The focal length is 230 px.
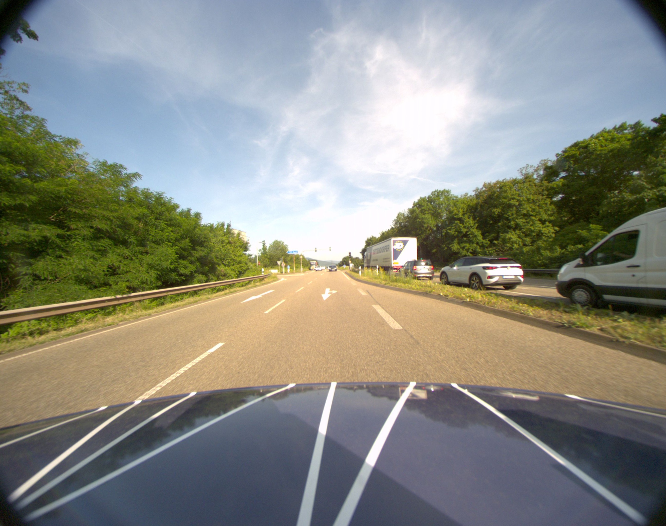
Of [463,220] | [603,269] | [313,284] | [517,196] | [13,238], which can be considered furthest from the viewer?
[463,220]

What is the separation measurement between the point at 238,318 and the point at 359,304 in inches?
178

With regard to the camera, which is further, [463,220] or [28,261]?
[463,220]

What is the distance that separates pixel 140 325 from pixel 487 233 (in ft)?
142

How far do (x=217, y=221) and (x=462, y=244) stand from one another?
1417 inches

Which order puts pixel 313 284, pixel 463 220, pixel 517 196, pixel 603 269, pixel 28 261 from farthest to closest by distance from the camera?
pixel 463 220, pixel 517 196, pixel 313 284, pixel 28 261, pixel 603 269

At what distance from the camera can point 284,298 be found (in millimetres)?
11861

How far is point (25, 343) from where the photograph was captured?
18.2ft

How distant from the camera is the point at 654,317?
5750 mm

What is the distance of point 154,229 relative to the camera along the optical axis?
12.7 m

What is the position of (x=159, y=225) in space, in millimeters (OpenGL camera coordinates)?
(-9659, 2195, -12906)

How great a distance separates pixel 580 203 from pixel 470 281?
3652 centimetres

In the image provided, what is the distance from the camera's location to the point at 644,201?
16.8 metres

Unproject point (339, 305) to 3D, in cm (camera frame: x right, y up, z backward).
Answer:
(22, -158, -932)

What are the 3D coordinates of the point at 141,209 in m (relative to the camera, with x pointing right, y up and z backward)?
(-11.02, 3.18, -13.37)

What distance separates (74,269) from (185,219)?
8.67m

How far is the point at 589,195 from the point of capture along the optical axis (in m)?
29.6

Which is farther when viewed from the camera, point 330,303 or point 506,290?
point 506,290

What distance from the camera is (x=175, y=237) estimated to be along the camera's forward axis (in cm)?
1361

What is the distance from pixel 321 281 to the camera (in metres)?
22.8

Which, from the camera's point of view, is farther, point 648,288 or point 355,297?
point 355,297

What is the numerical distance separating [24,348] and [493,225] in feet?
153

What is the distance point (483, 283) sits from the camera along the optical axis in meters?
10.3
